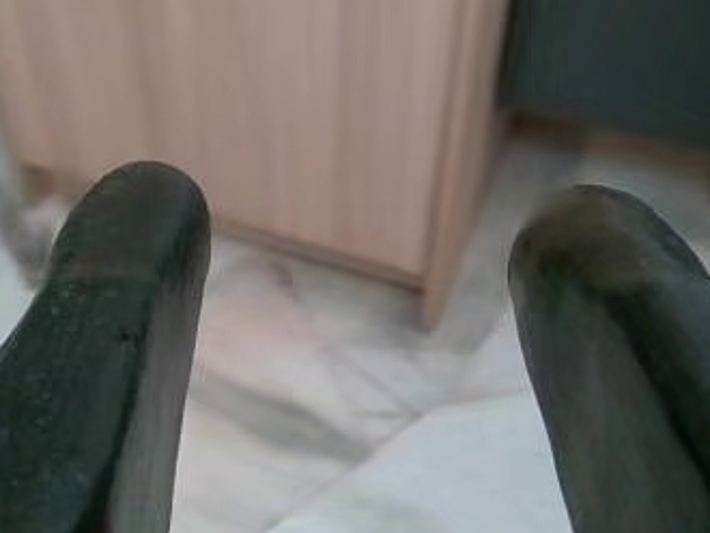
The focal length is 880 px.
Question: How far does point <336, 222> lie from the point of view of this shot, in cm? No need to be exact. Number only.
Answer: 100

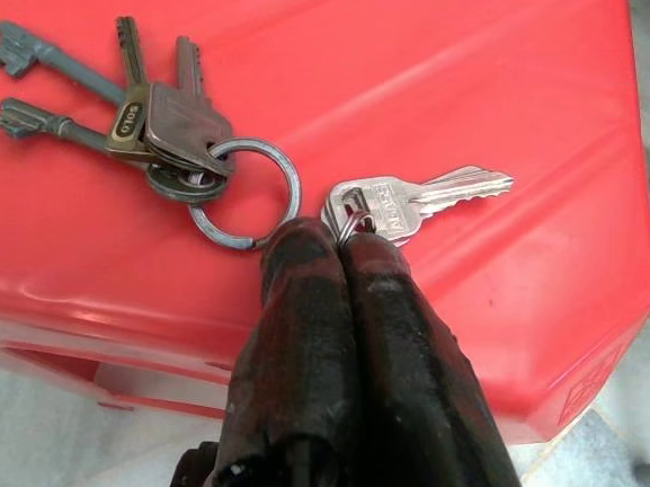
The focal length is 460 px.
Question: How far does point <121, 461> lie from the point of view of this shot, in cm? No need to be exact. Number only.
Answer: 48

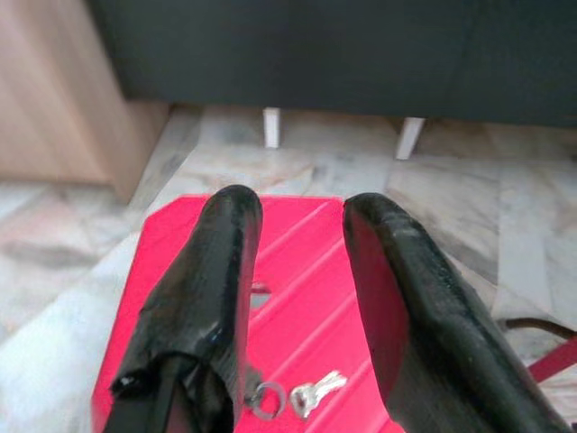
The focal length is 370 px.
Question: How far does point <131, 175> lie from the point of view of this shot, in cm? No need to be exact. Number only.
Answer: 102

